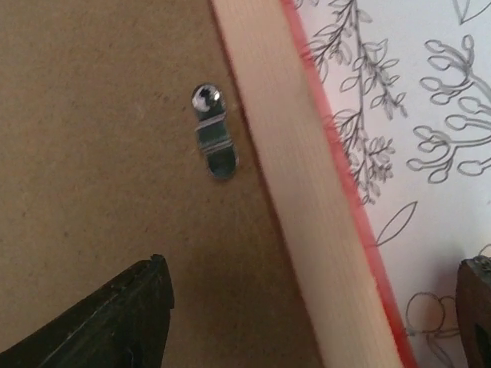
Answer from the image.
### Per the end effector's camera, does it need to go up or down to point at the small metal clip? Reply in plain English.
It's up.

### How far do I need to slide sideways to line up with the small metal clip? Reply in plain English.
2.6 cm left to line up with the small metal clip.

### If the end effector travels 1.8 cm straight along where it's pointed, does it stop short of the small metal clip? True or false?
true

